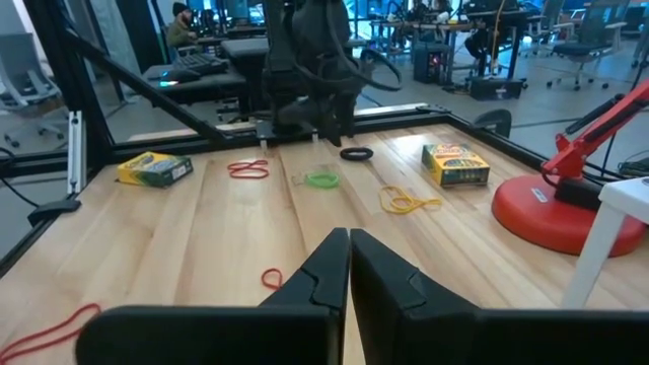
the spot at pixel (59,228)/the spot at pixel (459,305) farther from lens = spot at pixel (59,228)
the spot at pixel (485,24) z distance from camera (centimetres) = 379.1
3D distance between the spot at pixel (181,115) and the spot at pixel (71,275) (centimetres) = 35.9
